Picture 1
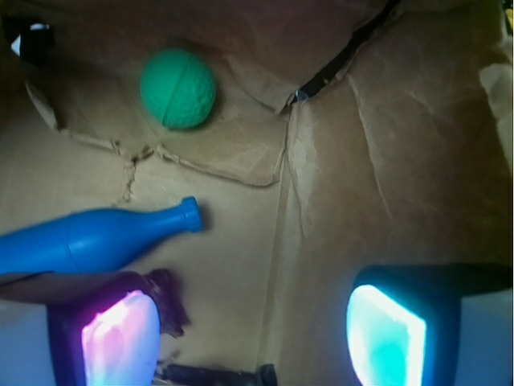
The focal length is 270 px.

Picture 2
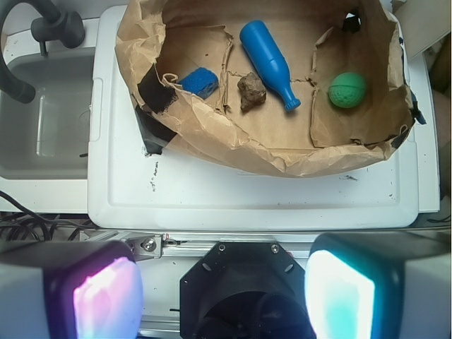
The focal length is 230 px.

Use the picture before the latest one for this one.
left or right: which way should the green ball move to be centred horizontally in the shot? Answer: right
